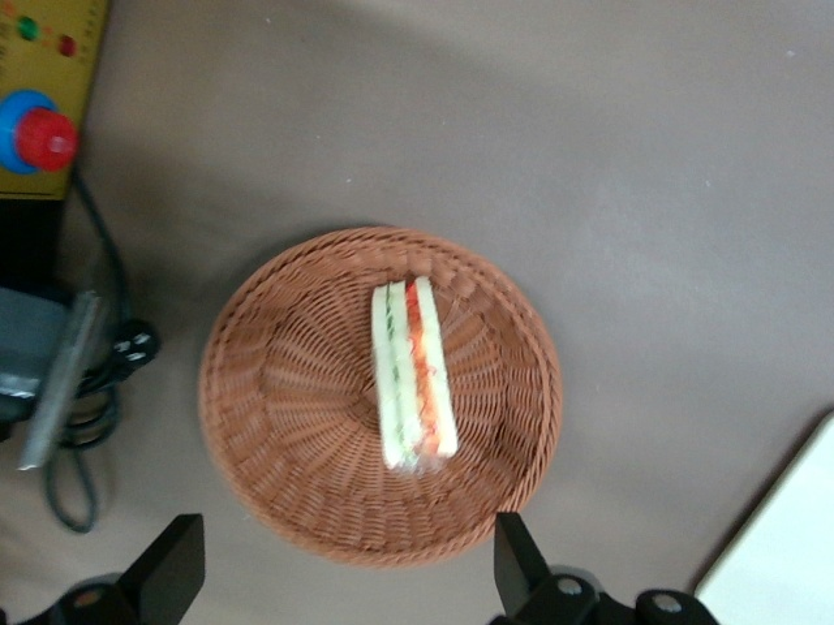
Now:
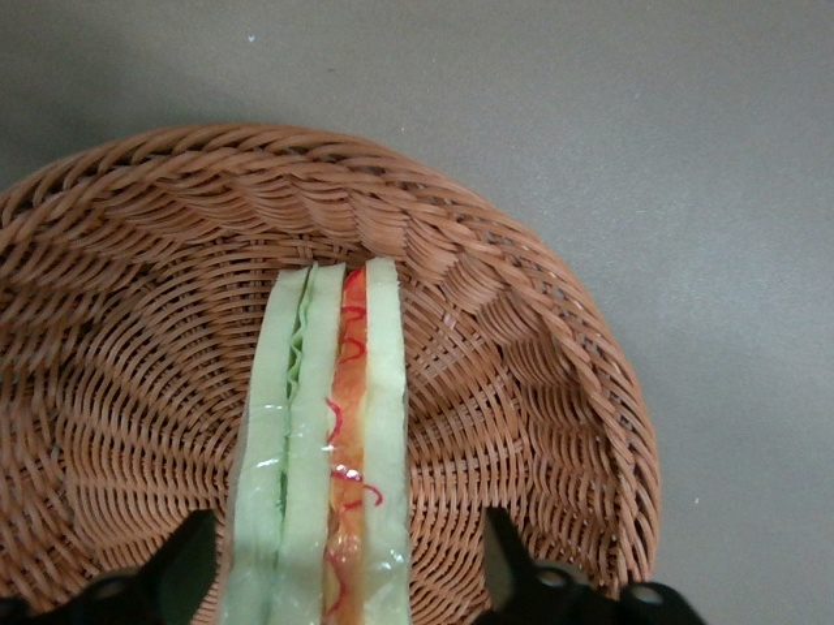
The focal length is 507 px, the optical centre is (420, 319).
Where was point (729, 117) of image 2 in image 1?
[579, 192]
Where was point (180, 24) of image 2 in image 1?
[315, 178]
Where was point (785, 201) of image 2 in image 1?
[613, 228]
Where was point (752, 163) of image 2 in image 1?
[594, 212]
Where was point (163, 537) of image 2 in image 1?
[321, 431]
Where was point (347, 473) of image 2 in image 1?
[421, 363]
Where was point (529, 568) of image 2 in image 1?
on the gripper
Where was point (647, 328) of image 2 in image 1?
[555, 298]
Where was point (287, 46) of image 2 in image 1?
[366, 182]
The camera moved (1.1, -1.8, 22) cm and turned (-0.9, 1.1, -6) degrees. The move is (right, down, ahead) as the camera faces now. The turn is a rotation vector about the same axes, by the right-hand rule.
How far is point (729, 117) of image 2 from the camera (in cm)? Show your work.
Same point in image 1: (579, 192)
Lens distortion: small
Corrected for the turn = (579, 192) rotated by (0.9, -1.1, 6) degrees = (582, 201)
Disparity in x = 582 - 729 = -147 px
Pixels from centre = 582 - 420 = 162 px
Depth = (focal length * move right - pixels from centre * move ahead) / disparity = (507 * 1.1 - 162 * 22) / (-147) = (557.7 - 3564) / (-147) = -3006.3 / (-147) = 20.5 cm
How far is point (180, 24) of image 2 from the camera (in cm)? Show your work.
Same point in image 1: (315, 178)
Lens distortion: small
Corrected for the turn = (315, 178) rotated by (0.9, -1.1, 6) degrees = (320, 158)
Disparity in x = 320 - 180 = 140 px
Pixels from centre = 320 - 420 = -100 px
Depth = (focal length * move right - pixels from centre * move ahead) / disparity = (507 * 1.1 - (-100) * 22) / 140 = (557.7 - (-2200)) / 140 = 2757.7 / 140 = 19.7 cm
